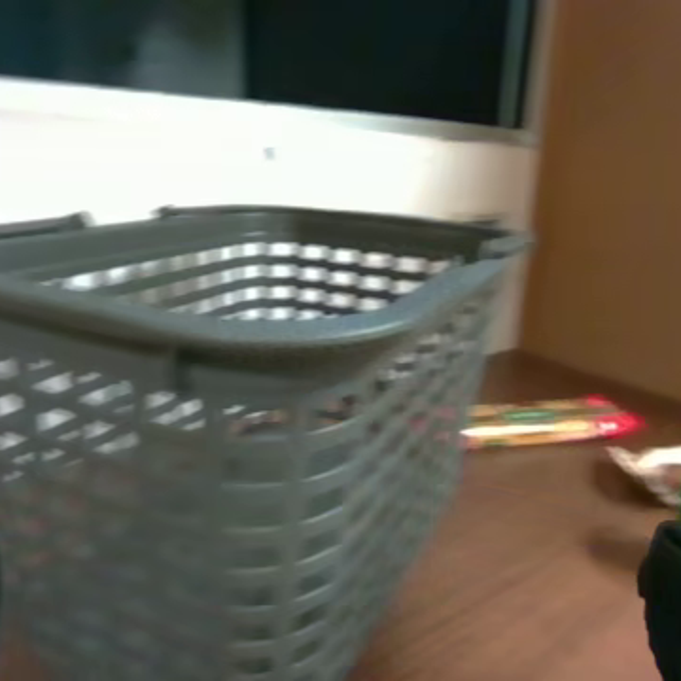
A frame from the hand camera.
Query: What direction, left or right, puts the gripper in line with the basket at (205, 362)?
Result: left
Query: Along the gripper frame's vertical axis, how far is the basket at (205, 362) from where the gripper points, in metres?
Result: 0.030 m down
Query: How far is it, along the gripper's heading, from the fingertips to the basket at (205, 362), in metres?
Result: 0.121 m
